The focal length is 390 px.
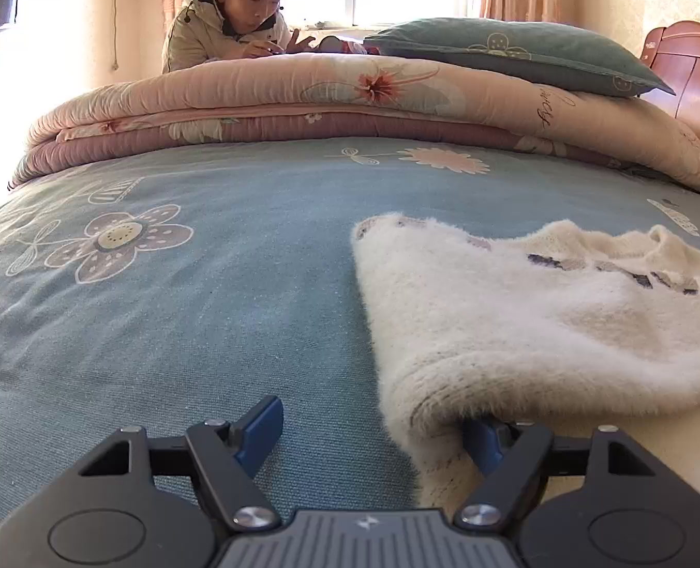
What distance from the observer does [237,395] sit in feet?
0.566

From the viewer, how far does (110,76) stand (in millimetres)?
1694

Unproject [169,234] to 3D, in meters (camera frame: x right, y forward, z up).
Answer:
(-0.171, 0.338, 0.049)

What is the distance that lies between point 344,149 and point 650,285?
1.696 feet

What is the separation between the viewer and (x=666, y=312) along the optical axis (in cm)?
20.0

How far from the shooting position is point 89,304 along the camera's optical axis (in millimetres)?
241

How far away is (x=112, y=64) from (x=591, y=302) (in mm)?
2503

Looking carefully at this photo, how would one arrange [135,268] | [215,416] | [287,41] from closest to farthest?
[215,416]
[135,268]
[287,41]

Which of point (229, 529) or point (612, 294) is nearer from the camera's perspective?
point (229, 529)

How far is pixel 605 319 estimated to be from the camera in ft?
0.550

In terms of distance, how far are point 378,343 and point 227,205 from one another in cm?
28.6

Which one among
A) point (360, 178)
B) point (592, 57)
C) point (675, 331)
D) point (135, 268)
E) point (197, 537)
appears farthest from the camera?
point (592, 57)

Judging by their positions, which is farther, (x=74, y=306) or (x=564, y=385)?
(x=74, y=306)

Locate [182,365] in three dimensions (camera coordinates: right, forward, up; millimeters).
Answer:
(-90, 189, -42)

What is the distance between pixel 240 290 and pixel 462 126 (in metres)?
0.611

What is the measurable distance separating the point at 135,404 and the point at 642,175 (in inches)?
38.74

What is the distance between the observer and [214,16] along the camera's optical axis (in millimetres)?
791

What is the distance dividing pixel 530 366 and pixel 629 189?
0.649 meters

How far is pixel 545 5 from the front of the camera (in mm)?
1544

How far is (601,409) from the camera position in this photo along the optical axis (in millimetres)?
112

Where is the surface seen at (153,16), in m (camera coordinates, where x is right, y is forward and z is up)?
(-1.249, 1.763, 1.716)

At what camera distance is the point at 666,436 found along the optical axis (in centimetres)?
12.2

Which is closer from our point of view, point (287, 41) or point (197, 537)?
point (197, 537)
